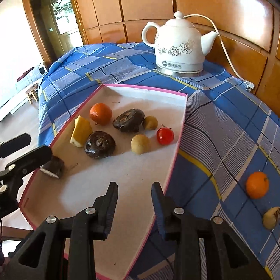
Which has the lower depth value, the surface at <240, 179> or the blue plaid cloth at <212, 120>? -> The closer one is the surface at <240, 179>.
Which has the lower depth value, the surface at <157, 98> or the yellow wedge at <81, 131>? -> The closer one is the yellow wedge at <81, 131>.
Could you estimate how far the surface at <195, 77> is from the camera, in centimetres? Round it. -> 33 centimetres or so.
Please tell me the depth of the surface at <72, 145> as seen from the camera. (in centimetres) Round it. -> Somewhere near 21 centimetres.
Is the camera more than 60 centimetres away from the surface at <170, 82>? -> No.
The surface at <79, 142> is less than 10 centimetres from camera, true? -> No.
